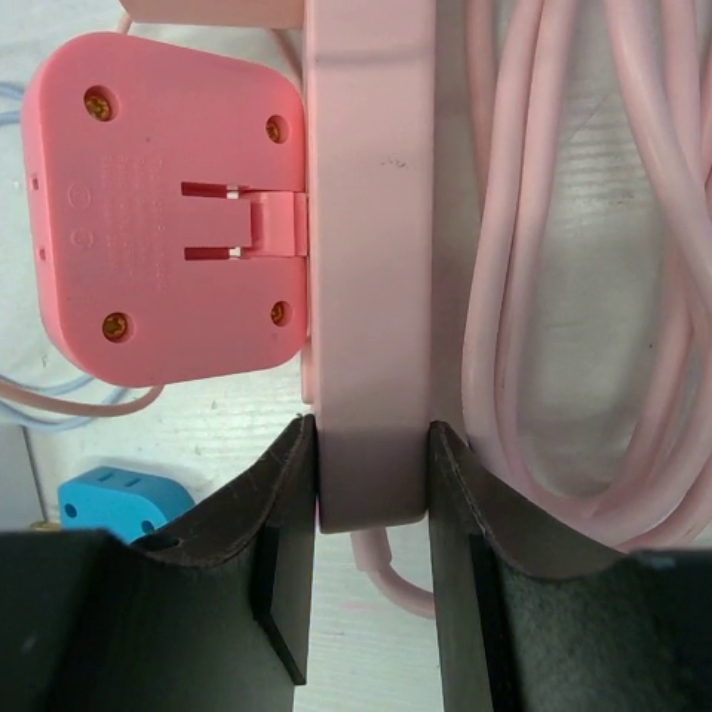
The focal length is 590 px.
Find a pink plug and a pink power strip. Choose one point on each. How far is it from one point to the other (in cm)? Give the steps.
Pink plug: at (168, 224), depth: about 11.6 cm
Pink power strip: at (368, 224), depth: about 12.8 cm
Offset in the image plane: about 4.0 cm
Depth offset = 12.8 - 11.6 = 1.2 cm
Total distance = sqrt(offset in the image plane^2 + depth offset^2) = sqrt(4.0^2 + 1.2^2) = 4.2 cm
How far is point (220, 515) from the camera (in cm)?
8.6
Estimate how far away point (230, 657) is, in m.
0.063
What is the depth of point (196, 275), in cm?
12.1
